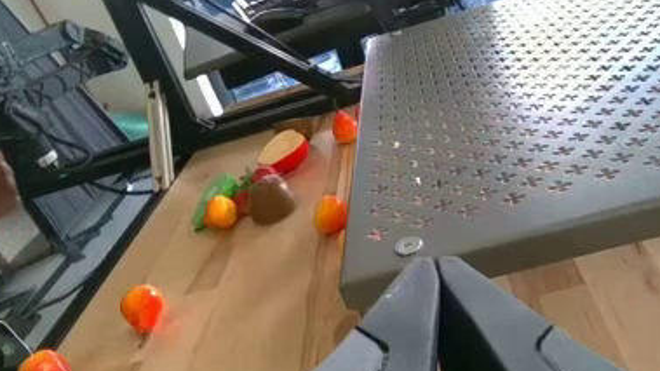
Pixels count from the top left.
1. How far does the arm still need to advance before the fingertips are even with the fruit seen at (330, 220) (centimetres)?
33.6 centimeters
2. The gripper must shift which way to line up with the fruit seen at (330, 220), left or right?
left
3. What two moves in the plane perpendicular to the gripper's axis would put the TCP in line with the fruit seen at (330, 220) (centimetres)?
6.2 centimeters left; 14.3 centimeters down
